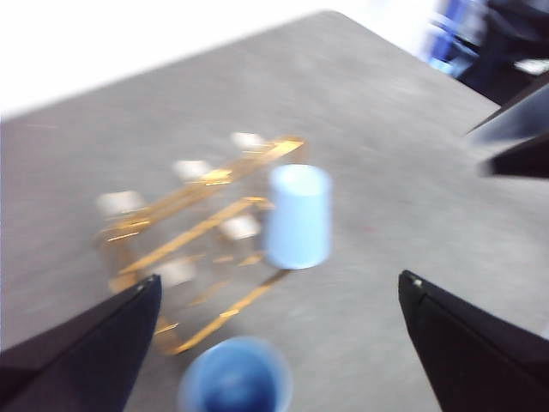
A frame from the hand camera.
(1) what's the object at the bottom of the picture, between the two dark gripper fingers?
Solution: a blue cup
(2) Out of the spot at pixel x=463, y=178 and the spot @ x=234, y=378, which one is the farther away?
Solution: the spot at pixel x=463, y=178
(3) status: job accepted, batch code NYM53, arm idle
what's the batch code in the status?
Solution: NYM53
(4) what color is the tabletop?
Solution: grey
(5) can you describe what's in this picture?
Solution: a blurry view from above of two blue cups and a wooden rack with white pieces on a grey surface, with dark gripper fingers at the edges.
